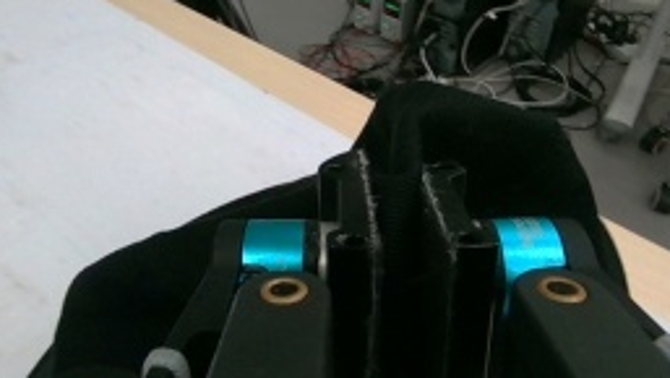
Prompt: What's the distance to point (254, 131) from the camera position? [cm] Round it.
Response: 45

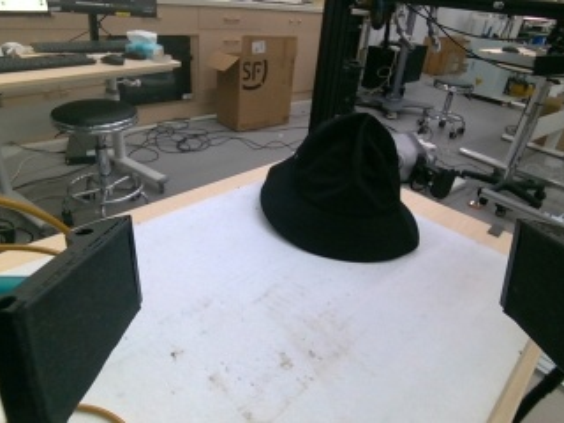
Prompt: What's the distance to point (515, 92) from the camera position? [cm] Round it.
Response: 423

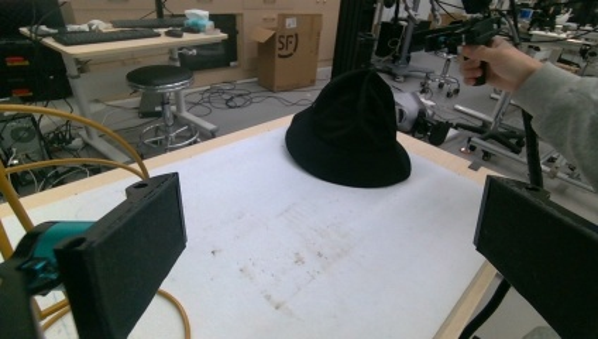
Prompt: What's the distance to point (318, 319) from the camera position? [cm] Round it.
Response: 35

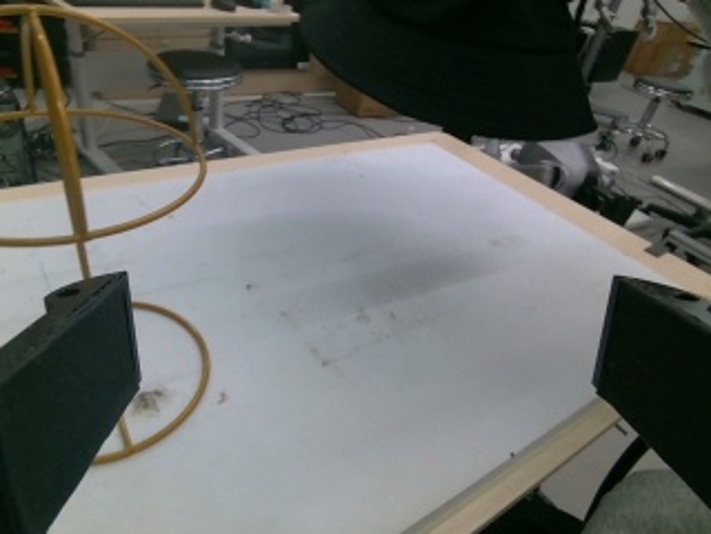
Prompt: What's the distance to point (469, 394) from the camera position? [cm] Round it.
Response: 42

